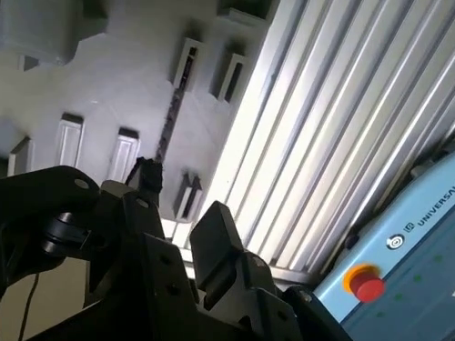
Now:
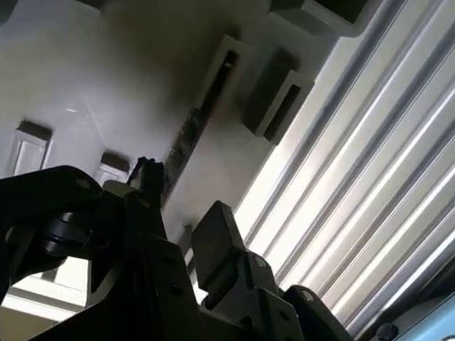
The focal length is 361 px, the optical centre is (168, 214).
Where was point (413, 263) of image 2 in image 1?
[365, 184]
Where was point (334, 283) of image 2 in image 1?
[306, 207]
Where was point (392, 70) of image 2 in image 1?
[314, 40]
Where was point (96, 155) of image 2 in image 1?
[114, 131]
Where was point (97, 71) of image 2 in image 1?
[108, 72]
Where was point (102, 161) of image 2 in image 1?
[119, 133]
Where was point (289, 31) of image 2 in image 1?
[233, 26]
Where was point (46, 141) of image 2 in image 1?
[81, 125]
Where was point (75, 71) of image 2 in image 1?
[93, 75]
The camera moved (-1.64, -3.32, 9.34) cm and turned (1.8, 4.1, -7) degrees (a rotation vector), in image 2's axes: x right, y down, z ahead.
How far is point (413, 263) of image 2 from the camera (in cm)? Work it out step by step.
Same point in image 1: (365, 184)
Lens distortion: small
Corrected for the turn = (365, 184) rotated by (-1.8, -4.1, 7) degrees = (334, 218)
Shift in x = 334 - 413 = -79 px
Pixels from centre = 334 - 168 = 166 px
Depth = (focal length · move right - pixels from centre · move ahead) / shift = (361 · (-1.64) - 166 · 9.34) / (-79) = (-592.04 - 1550.44) / (-79) = -2142.48 / (-79) = 27.1 cm
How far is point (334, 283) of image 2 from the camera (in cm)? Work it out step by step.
Same point in image 1: (306, 207)
Lens distortion: small
Corrected for the turn = (306, 207) rotated by (-1.8, -4.1, 7) degrees = (276, 233)
Shift in x = 276 - 334 = -58 px
Pixels from centre = 276 - 168 = 108 px
Depth = (focal length · move right - pixels from centre · move ahead) / shift = (361 · (-1.64) - 108 · 9.34) / (-58) = (-592.04 - 1008.72) / (-58) = -1600.76 / (-58) = 27.6 cm
